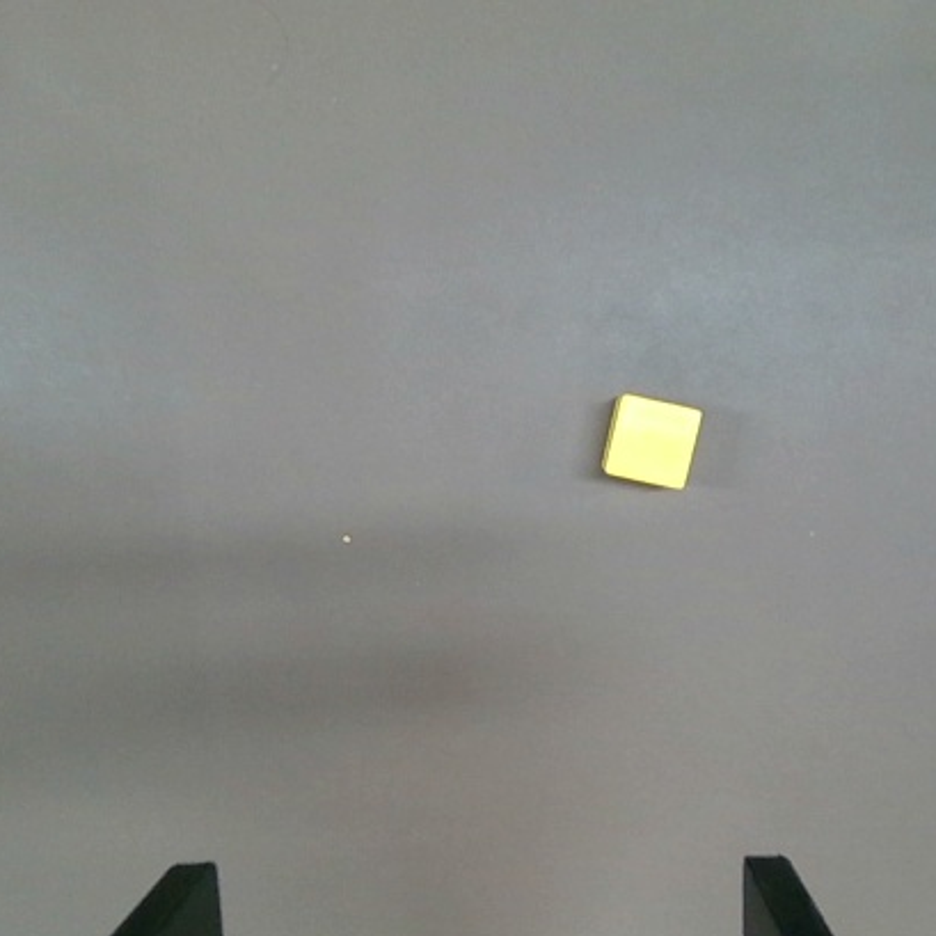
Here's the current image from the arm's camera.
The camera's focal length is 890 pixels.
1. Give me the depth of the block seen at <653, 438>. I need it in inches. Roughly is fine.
~22 inches
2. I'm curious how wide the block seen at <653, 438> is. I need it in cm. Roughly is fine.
~6 centimetres
